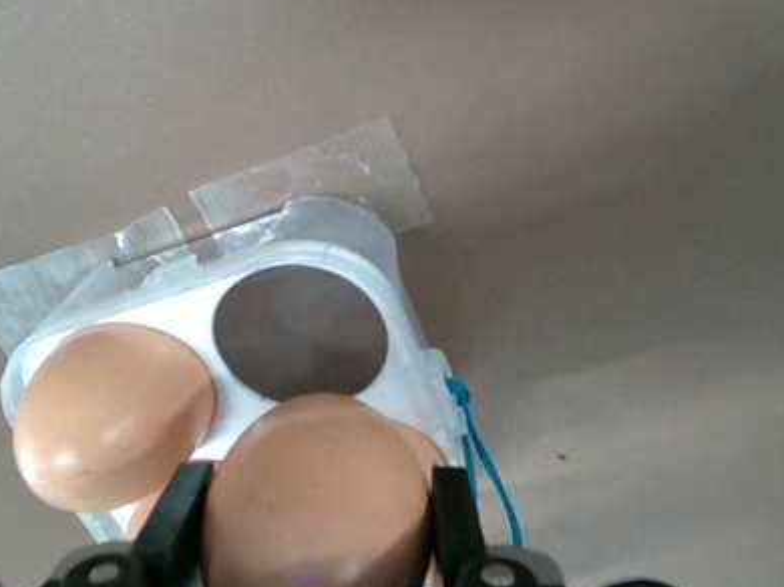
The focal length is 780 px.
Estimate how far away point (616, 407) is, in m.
0.228
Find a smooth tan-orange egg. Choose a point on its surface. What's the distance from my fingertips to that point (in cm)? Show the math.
Where the fingertips would meet: at (325, 509), depth ≈ 16.4 cm
Smooth tan-orange egg: at (316, 529), depth ≈ 12.5 cm
Forward = object depth − fingertip depth = 12.5 − 16.4 = -3.9 cm
Right of the fingertips ≈ 0.1 cm
Down from the fingertips ≈ -1.1 cm
Straight-line distance = √(forward² + right² + down²) = √((-3.9)² + 0.1² + (-1.1)²) = 4.1 cm
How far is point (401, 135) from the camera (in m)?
0.199
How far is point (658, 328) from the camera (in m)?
0.217
